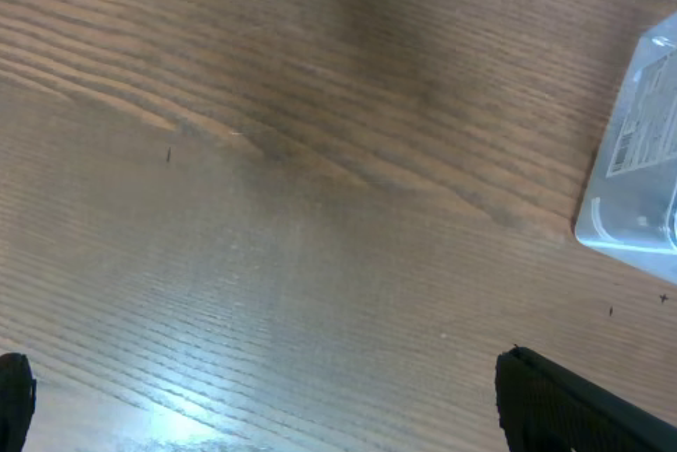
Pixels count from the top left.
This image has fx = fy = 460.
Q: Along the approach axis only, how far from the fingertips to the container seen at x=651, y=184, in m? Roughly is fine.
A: About 0.16 m along the axis.
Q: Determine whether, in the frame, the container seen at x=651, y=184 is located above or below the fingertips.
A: The container seen at x=651, y=184 appears above the fingertips in the frame.
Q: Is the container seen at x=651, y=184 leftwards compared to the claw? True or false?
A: false
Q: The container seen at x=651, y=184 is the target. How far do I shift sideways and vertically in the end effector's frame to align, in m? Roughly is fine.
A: It's 0.20 m right and 0.02 m down in the gripper's frame.
